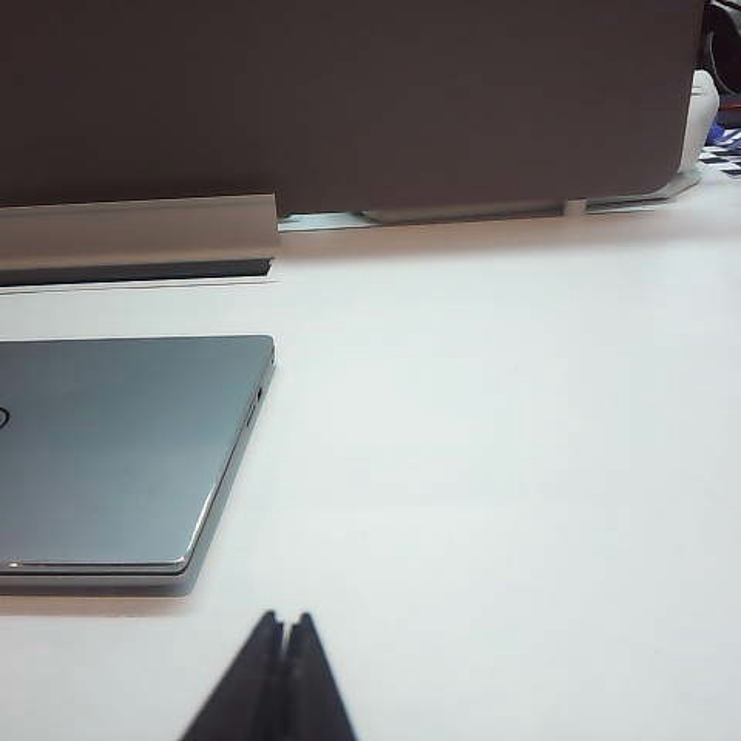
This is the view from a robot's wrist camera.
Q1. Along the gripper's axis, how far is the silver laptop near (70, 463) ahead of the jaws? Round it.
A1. roughly 9 in

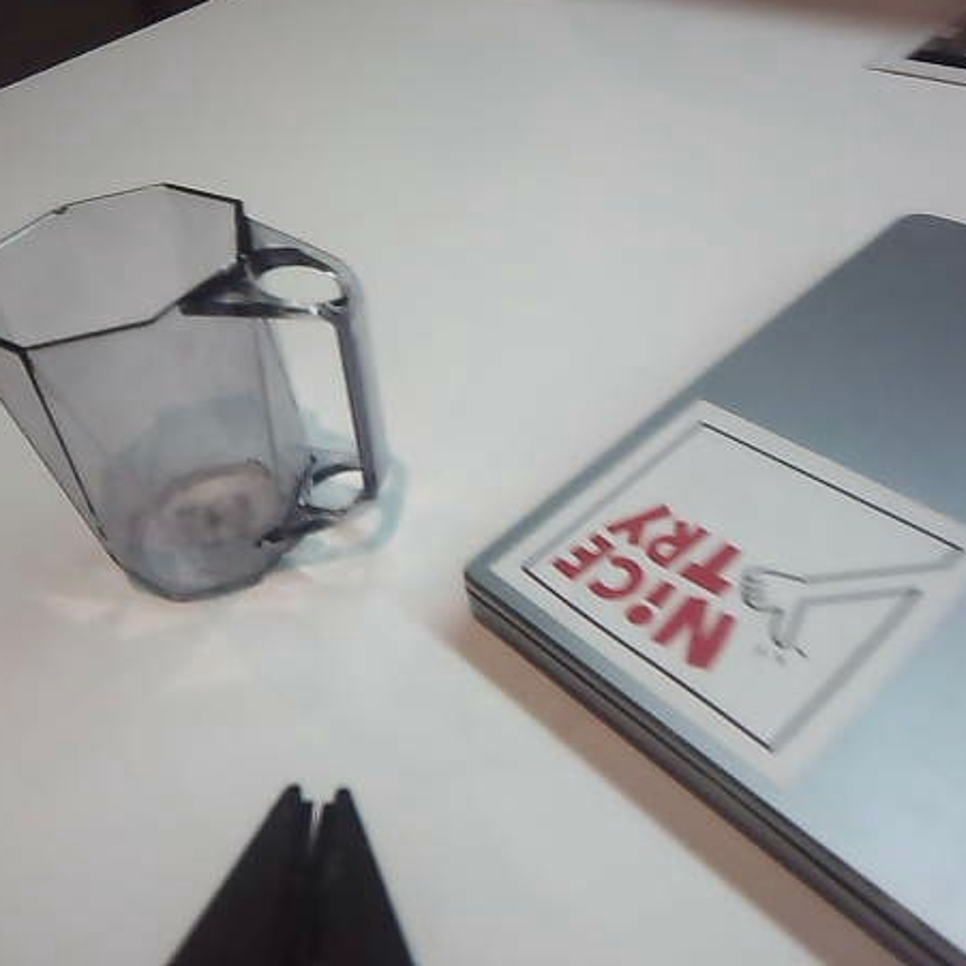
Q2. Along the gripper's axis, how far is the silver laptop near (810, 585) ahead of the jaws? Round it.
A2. roughly 5 in

